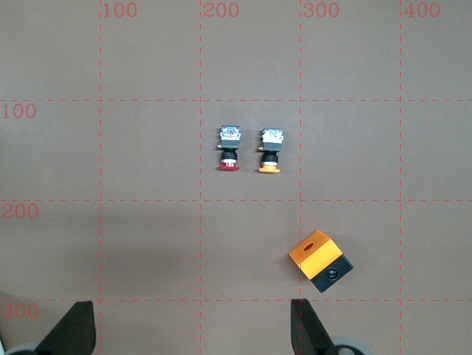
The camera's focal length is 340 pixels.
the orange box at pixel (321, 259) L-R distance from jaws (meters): right 0.19
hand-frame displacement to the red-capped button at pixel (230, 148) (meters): right 0.04, up 0.07 and forward 0.44
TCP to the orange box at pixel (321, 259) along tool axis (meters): 0.38
